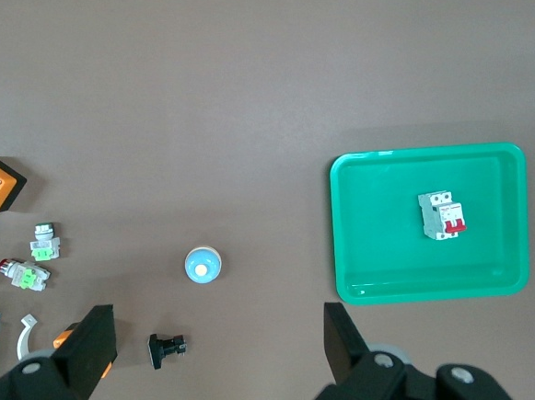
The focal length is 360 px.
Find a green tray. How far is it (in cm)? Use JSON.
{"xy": [386, 261], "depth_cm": 63.2}
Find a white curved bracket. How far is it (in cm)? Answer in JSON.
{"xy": [29, 321], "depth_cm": 63.2}
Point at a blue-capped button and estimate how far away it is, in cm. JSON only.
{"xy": [202, 261], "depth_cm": 60.1}
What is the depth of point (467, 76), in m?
0.616
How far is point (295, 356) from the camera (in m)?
0.645
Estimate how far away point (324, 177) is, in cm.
62.7
